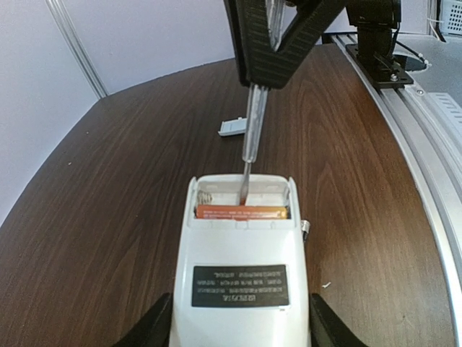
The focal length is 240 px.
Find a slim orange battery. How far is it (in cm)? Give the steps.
Pixel: (242, 212)
Opposite edges: (196, 212), (286, 213)
Span in pixels = sqrt((286 - 196)^2 + (213 - 212)^2) = 90 px
True span: about 4.2 cm
Depth = focal length * true span / span in pixels = 240 * 4.2 / 90 = 11.2 cm
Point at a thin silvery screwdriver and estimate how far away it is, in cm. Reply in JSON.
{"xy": [253, 123], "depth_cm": 10.5}
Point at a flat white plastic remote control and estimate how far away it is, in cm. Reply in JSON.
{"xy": [242, 249], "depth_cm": 9.6}
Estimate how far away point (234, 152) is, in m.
0.28
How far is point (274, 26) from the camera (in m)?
0.09
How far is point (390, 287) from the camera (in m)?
0.14
